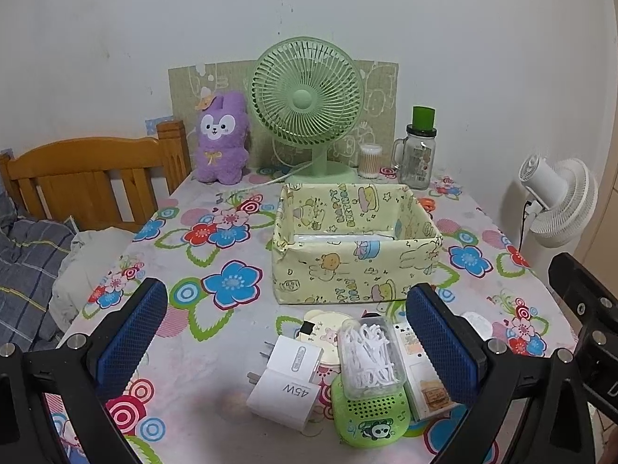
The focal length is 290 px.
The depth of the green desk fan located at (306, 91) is 0.47 m.
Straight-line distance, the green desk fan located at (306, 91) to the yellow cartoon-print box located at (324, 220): 0.22 m.
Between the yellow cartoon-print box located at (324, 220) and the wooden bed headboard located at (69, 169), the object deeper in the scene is the wooden bed headboard.
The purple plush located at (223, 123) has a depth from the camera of 0.65 m.
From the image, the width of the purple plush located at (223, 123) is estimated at 0.11 m.
